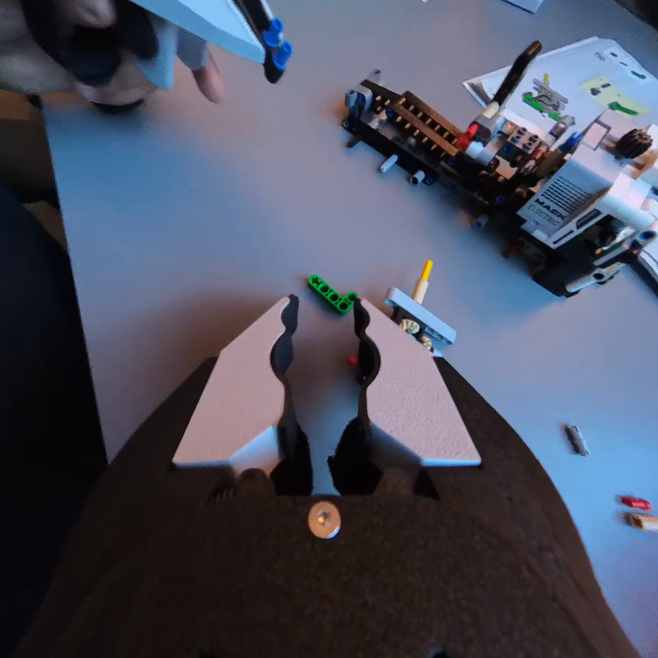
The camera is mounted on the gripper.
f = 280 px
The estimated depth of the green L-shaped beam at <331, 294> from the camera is 6.7 in.
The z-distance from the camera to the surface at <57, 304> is 6.7 in.
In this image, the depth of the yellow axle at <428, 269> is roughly 6.5 in.
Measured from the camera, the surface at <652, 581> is 5.7 in away.
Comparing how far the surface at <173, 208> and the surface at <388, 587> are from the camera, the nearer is the surface at <388, 587>.
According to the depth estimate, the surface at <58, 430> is 5.9 in from the camera.
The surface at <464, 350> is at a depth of 6.8 in.
